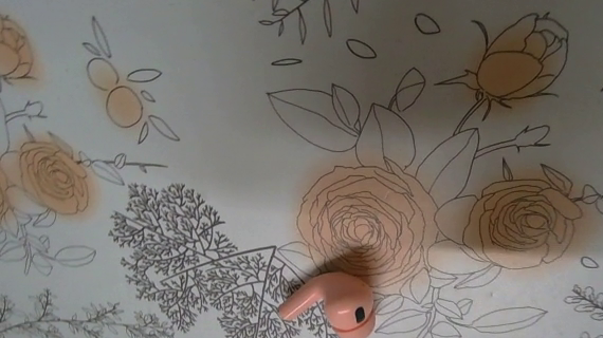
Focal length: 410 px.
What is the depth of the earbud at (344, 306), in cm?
12.5
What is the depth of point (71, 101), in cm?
12.2
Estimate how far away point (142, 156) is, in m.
0.12
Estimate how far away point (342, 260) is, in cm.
12.4
